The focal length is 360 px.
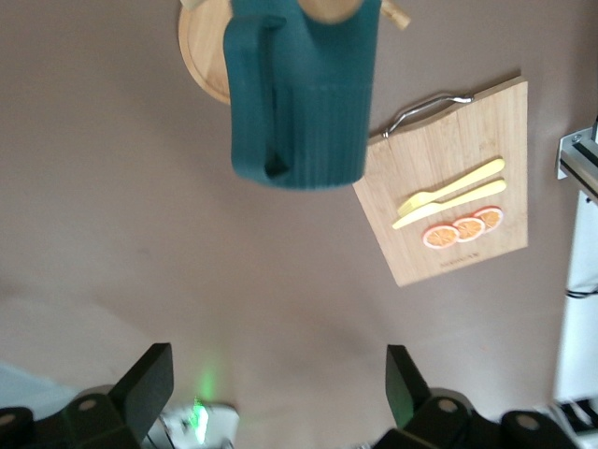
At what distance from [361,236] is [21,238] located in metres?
0.535

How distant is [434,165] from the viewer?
500mm

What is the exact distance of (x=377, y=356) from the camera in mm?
931

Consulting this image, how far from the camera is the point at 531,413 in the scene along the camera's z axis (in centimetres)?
9.7

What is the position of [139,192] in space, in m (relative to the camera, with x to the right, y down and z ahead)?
(-0.231, -0.052, 0.513)

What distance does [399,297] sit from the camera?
0.749 meters

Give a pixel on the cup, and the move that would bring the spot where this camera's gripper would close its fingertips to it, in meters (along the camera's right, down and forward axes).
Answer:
[304, 103], offset (0.011, -0.123, 0.010)

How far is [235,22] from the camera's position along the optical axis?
0.163m

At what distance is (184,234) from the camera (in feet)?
1.892

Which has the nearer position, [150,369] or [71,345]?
[150,369]

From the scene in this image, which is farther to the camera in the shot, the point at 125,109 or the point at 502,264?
the point at 502,264

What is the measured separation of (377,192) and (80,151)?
0.401m

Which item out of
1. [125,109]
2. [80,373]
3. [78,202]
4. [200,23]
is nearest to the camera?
[200,23]

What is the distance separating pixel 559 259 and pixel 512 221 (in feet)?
0.672

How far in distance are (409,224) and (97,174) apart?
18.22 inches

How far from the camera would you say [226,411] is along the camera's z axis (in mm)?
1072

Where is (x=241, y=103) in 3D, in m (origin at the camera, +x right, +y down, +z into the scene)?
(-0.029, -0.060, 0.174)

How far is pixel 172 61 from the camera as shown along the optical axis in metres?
0.395
